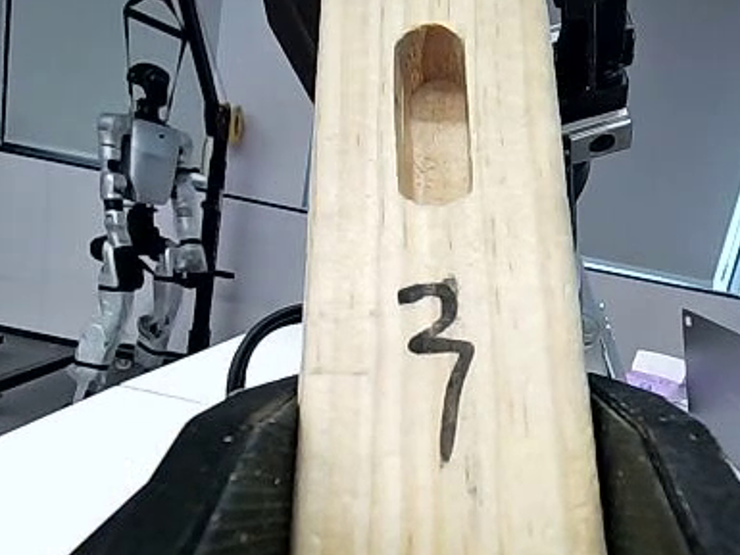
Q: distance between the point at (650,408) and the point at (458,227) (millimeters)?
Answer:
Around 38 mm, point to point.
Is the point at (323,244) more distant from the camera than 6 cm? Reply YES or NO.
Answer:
YES.
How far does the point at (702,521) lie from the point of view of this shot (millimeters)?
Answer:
Close to 55 mm.
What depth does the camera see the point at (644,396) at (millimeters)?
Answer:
It's 76 mm away.
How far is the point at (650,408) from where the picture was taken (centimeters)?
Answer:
I'd estimate 7.3 cm.
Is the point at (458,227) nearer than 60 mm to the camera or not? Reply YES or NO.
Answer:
NO.
